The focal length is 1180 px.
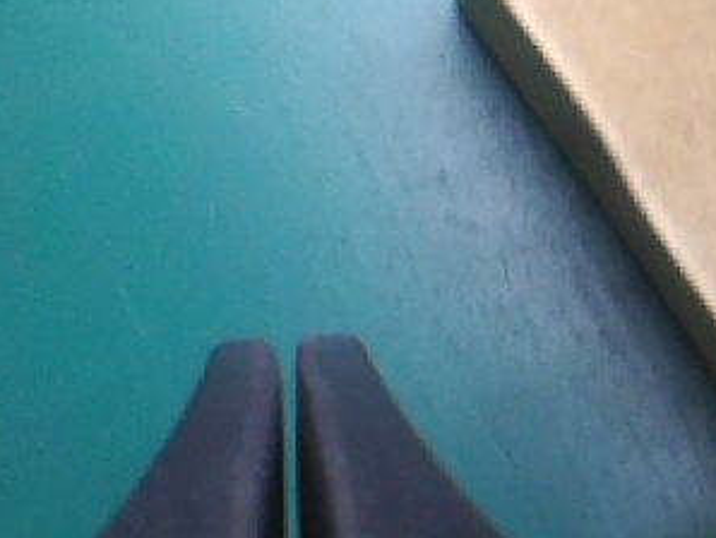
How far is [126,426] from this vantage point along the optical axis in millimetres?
396

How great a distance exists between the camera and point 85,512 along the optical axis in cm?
39.5

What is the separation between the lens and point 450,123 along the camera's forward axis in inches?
15.36

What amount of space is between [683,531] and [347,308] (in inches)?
4.61

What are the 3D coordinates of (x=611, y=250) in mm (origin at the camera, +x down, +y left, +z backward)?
(-6, -78, -378)

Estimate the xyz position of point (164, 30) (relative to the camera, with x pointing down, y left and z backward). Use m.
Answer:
(-0.084, 0.068, -0.410)

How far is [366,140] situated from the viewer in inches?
15.51

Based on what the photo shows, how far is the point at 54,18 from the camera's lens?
0.42 meters

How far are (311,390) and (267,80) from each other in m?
0.31

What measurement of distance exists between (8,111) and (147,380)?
0.361 ft

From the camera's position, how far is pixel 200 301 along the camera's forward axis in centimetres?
39.7

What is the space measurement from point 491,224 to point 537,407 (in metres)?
0.06

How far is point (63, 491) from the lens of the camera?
397 mm

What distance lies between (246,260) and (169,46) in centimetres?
8.2

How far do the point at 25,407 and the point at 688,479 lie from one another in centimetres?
21.0

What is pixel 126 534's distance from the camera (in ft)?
0.28

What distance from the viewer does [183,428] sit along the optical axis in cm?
9.9

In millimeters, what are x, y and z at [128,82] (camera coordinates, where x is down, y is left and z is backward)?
(-65, 81, -410)
